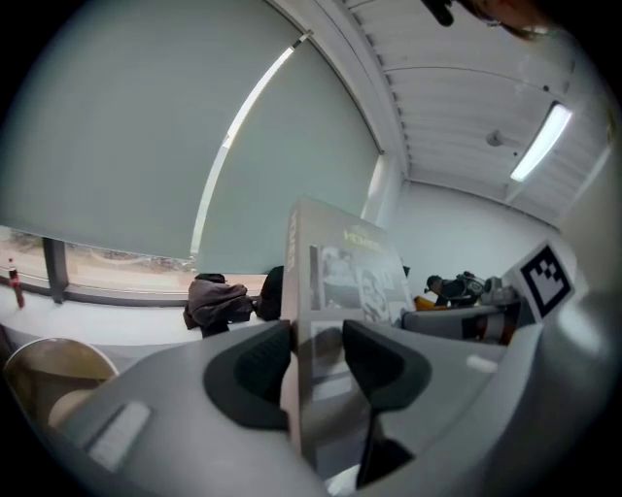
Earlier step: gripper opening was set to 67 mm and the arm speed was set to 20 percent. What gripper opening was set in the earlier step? 67 mm
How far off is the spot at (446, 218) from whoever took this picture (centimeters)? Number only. 205
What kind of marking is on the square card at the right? It has a black and white blocky pattern, like a printed tracking marker.
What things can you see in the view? Book, gripper jaws, blinds, dark cloth, bowl, square marker, ceiling light
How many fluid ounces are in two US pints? There are 32 US fluid ounces in two US pints.
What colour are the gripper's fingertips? The gripper's fingertips are black.
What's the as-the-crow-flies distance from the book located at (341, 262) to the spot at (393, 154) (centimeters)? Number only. 246
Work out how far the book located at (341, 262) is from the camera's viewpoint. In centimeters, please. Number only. 13
